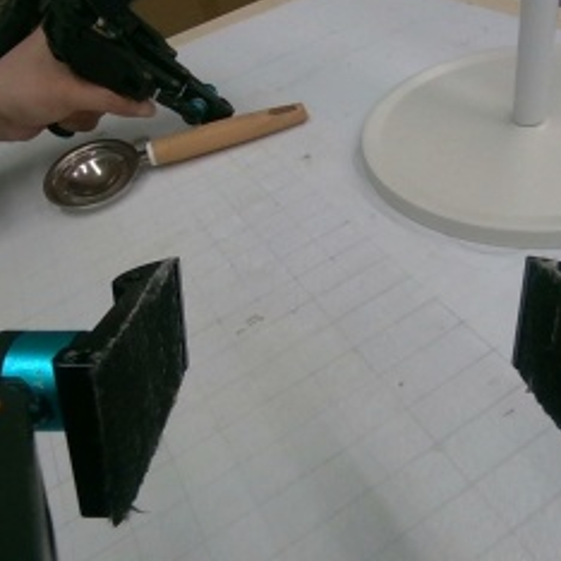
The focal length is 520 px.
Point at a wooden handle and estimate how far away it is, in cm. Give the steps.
Location: (228, 133)
Edge pixels: (150, 155), (305, 110)
Size in pixels = √((305 − 150)² + (155 − 110)²) = 161 px
True size ≈ 11.9 cm
Depth = focal length × true size / size in pixels = 520 × 11.9 / 161 = 38.4 cm
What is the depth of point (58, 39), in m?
0.345
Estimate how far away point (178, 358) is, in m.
0.114
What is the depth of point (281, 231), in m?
0.315
